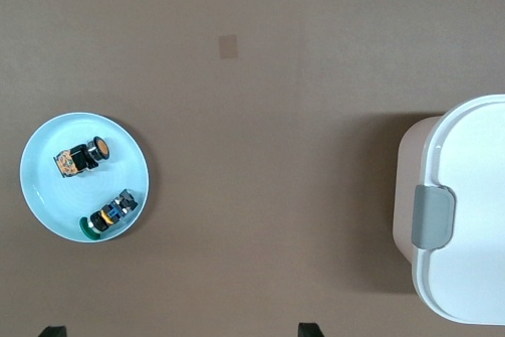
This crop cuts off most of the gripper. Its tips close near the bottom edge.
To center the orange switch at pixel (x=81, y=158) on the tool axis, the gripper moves 0.163 metres to the left and 0.065 metres up.
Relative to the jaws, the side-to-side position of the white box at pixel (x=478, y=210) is 0.276 metres to the right.
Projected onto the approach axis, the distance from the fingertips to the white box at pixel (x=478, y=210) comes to 0.221 metres.
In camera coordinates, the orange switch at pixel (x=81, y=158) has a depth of 0.525 metres.
